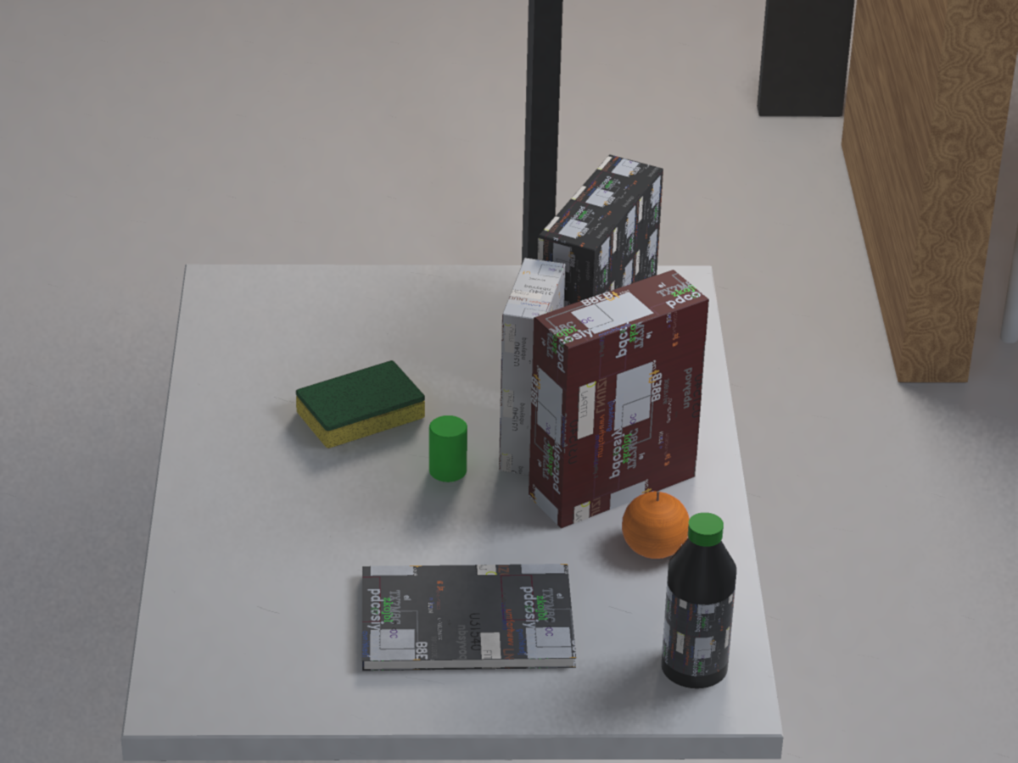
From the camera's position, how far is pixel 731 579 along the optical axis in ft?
7.45

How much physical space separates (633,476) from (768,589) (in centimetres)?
121.4

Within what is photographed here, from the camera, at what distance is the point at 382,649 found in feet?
7.68

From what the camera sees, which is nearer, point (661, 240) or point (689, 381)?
point (689, 381)

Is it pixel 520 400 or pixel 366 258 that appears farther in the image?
pixel 366 258

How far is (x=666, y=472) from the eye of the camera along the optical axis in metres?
2.54

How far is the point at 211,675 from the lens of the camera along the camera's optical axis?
7.643ft

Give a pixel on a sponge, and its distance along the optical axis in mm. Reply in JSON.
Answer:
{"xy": [360, 403], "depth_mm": 2609}

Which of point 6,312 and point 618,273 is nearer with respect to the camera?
point 618,273

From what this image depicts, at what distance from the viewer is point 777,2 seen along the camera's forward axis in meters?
4.60

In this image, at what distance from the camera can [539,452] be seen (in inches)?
98.03

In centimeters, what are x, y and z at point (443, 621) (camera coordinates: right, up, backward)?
(-5.9, -21.5, -237.4)

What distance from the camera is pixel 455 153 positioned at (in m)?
4.62

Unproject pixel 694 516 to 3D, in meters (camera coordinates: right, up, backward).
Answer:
(0.158, -0.115, -2.262)

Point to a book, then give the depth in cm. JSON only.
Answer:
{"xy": [467, 617], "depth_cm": 237.9}

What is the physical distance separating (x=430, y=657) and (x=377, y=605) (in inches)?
3.30

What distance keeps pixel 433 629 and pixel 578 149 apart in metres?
2.36

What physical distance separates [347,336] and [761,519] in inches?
47.91

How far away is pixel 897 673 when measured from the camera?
11.673 feet
